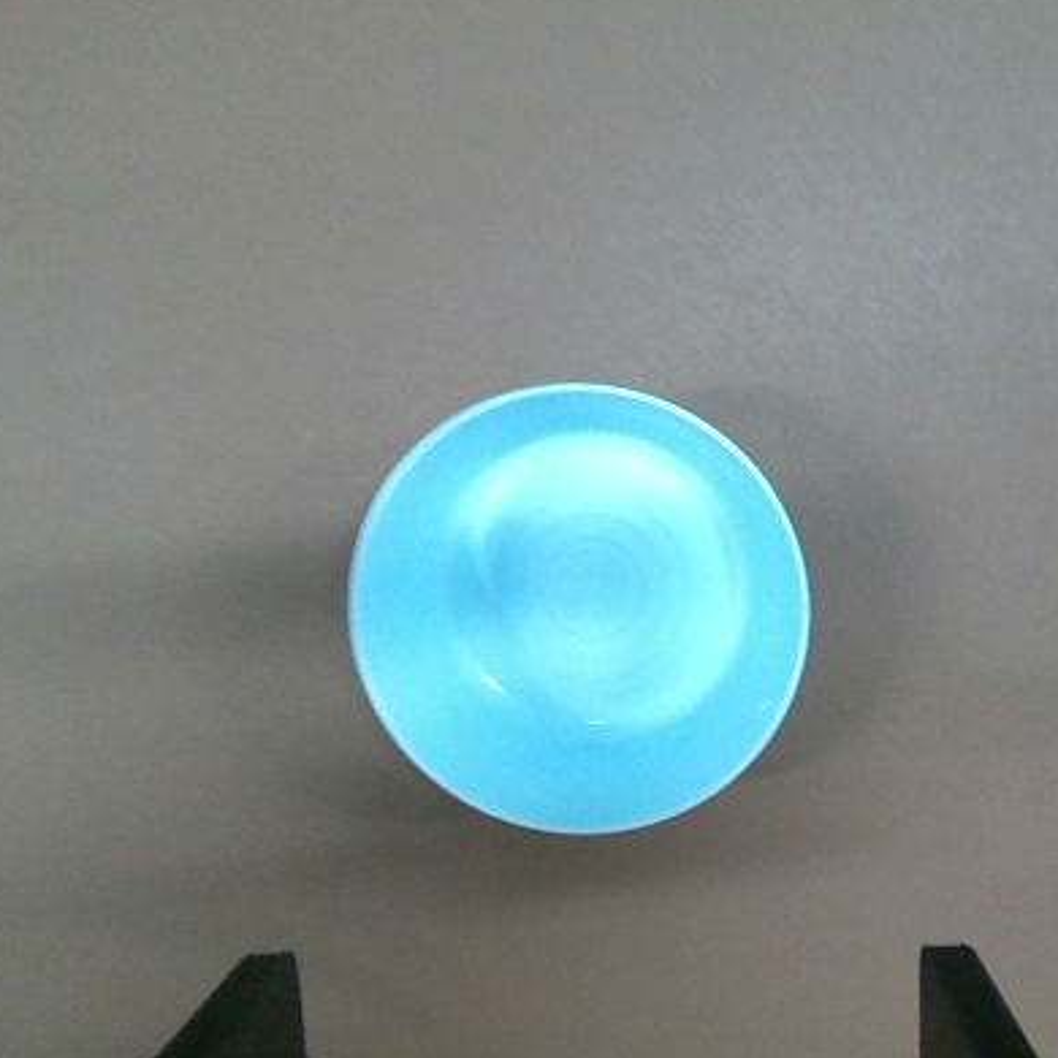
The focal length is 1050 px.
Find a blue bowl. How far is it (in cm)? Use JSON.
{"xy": [581, 581], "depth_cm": 32.2}
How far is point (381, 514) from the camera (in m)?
0.276
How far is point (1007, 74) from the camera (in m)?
0.296
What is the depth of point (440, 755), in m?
0.296
